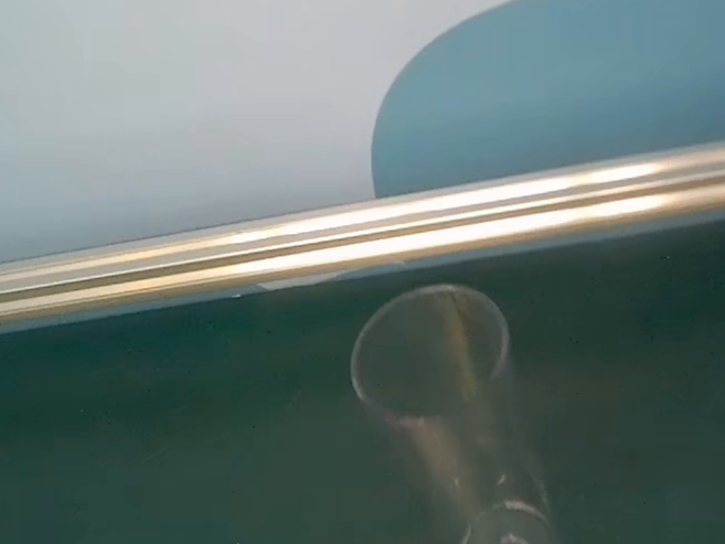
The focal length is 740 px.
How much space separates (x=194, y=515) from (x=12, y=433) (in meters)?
0.191

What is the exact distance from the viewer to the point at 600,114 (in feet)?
1.517

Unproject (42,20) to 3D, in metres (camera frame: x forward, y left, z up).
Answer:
(0.487, 0.186, 0.140)

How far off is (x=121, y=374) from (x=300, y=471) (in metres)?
0.193

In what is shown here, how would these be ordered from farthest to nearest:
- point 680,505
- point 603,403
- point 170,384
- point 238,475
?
1. point 170,384
2. point 238,475
3. point 603,403
4. point 680,505

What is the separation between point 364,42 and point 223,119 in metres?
0.114

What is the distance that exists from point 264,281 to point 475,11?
23.7 cm

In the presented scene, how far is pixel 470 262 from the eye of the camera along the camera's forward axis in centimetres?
57.3

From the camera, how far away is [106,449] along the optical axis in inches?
22.56

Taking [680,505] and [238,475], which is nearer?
[680,505]

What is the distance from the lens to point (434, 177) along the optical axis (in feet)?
1.709

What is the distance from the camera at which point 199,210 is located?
0.575 metres

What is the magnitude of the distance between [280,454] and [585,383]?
21.2cm

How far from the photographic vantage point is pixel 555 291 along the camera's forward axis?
1.759ft

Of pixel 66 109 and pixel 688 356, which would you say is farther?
pixel 66 109

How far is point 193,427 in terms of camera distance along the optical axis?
1.842 feet

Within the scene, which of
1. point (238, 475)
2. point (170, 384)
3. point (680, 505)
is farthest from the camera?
point (170, 384)

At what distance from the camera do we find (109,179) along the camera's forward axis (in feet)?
1.866

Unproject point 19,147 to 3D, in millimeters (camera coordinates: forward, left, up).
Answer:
(562, 230, 80)

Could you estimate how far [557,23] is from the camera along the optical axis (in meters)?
0.424

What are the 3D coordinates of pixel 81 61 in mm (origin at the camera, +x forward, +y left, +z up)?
(503, 170, 122)

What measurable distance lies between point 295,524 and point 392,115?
25.2 cm
